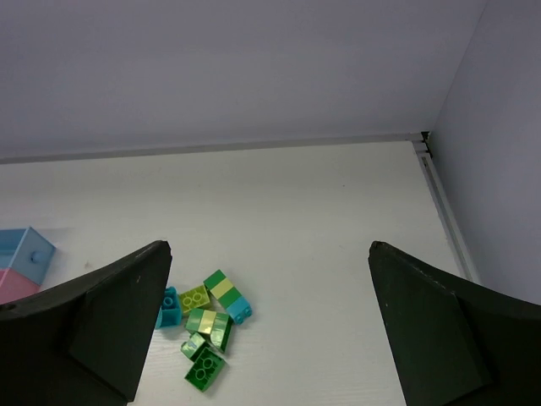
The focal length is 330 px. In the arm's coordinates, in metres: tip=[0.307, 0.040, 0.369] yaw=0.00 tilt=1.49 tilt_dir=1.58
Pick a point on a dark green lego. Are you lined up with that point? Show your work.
Dark green lego: pixel (209, 364)
Where the gripper would land if lowered vertically: (289, 380)
Gap right in the picture ≈ -0.109 m
Gap up in the picture ≈ 0.019 m
Picture right, in the arm's axes = (cos(yaw), sin(yaw)) = (cos(0.00), sin(0.00)) = (1.000, 0.000)
Picture up, in the arm's axes = (-sin(yaw), cos(yaw)) = (0.000, 1.000)
Move = gap right × picture right + gap up × picture up = -0.109 × (1.000, 0.000) + 0.019 × (0.000, 1.000) = (-0.109, 0.019) m
New position = tip + move = (0.307, 0.040) + (-0.109, 0.019) = (0.198, 0.059) m
Distance to move = √((-0.109)² + 0.019²) = 0.111 m
Lined up (within 0.02 m)? 0.111 ≥ 0.02, so no
